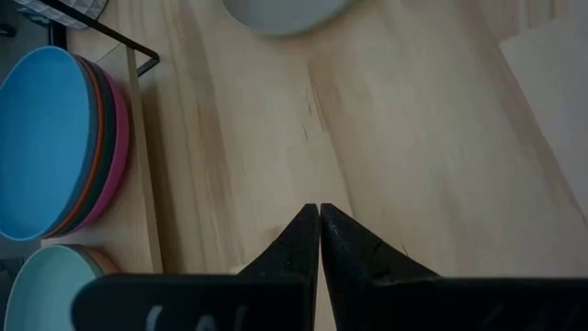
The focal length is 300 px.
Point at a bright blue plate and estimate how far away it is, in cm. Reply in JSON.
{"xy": [48, 99], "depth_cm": 32.4}
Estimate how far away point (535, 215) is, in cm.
18.8
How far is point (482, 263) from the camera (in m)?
0.197
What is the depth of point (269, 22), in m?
0.300
